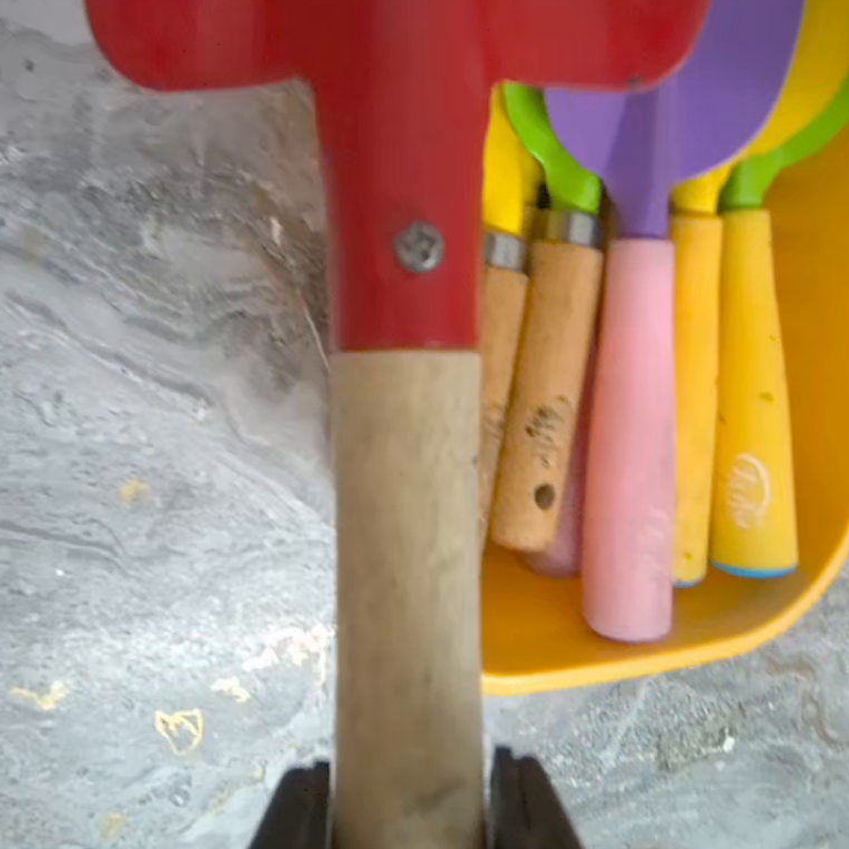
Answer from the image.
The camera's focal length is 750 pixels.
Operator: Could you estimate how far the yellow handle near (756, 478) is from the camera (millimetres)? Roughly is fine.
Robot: About 219 millimetres.
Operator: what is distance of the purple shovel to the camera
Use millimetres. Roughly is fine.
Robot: Looks like 189 millimetres.
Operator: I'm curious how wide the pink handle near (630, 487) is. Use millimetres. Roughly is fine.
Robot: About 23 millimetres, judging by the image.
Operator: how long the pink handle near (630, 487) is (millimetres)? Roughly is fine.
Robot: I make the pink handle near (630, 487) about 102 millimetres.
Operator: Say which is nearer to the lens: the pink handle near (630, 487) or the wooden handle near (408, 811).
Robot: The wooden handle is nearer the lens.
